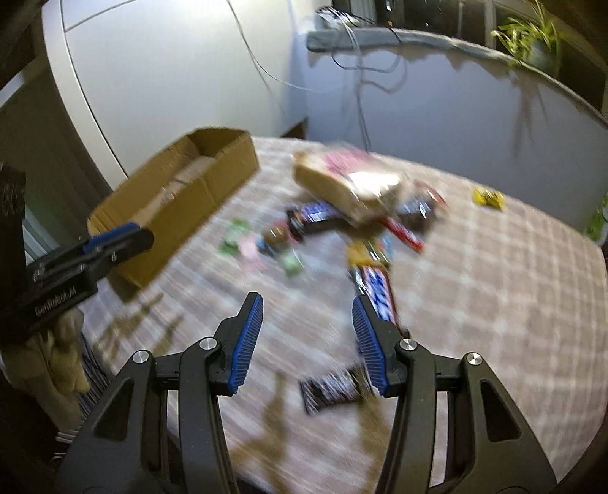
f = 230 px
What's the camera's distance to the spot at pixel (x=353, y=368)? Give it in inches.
5.9in
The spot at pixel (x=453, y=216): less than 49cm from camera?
yes
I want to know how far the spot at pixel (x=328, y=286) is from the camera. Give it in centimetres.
20.5cm
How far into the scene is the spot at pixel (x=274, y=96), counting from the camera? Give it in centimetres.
58.5cm
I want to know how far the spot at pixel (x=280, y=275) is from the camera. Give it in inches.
8.6in
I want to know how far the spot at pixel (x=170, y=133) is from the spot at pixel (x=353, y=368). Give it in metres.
0.487m
